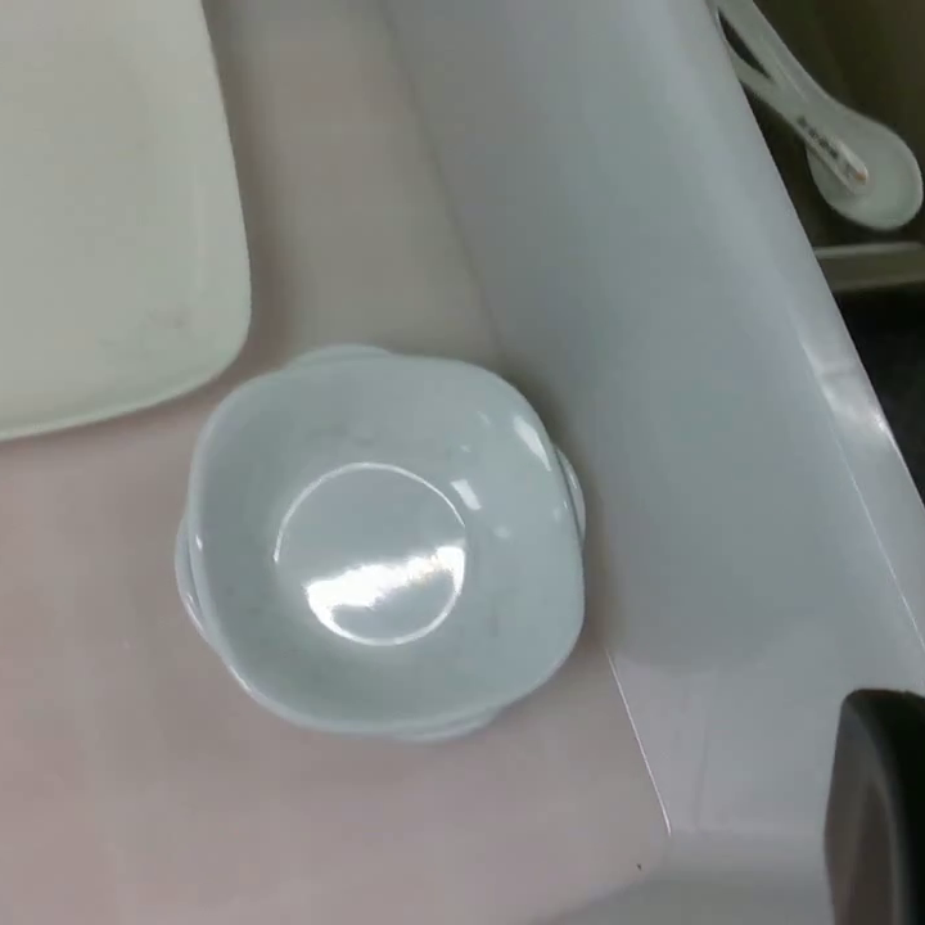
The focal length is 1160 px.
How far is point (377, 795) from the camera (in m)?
0.377
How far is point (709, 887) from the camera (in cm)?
37.4
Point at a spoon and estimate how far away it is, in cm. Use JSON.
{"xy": [865, 168], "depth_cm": 51.9}
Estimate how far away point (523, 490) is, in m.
0.395
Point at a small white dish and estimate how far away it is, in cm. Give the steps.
Location: (379, 560)
Edges: (184, 526), (580, 560)
Span in the image = sqrt((580 - 184)^2 + (560 - 526)^2) = 397 px
Actual span: about 12.6 cm
Depth = focal length * actual span / span in the image = 1160 * 12.6 / 397 = 36.8 cm
